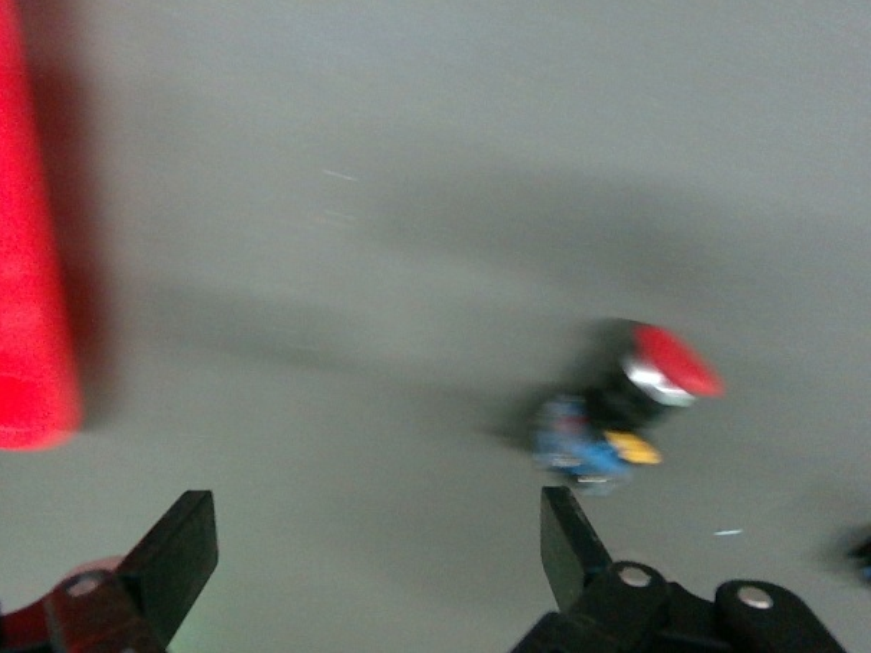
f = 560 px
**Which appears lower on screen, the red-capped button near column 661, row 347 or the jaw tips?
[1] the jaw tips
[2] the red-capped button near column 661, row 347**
[1] the jaw tips

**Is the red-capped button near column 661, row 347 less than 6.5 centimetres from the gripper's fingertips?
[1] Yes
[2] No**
[2] No

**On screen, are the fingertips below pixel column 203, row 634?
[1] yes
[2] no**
[2] no

